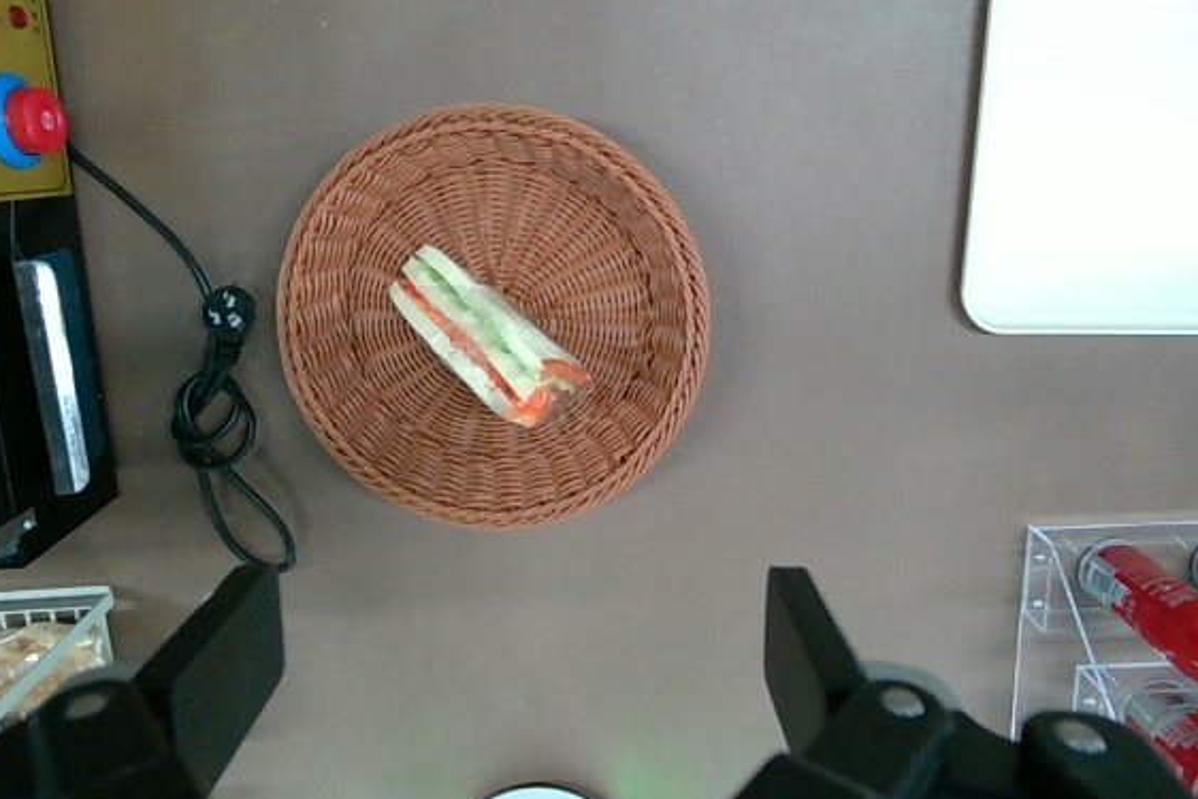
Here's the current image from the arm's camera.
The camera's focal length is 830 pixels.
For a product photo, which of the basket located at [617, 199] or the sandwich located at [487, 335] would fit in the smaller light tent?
the sandwich
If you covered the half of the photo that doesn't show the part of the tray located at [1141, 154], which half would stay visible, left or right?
right
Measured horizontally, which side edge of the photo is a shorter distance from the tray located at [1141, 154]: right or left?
right
